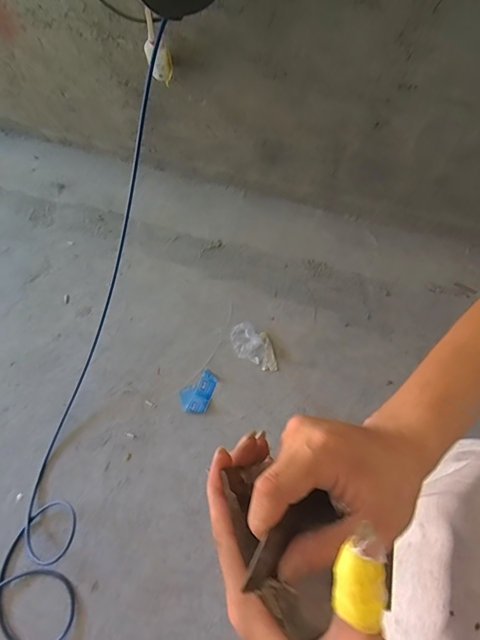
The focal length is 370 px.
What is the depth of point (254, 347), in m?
1.444
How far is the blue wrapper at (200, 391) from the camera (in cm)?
142.2
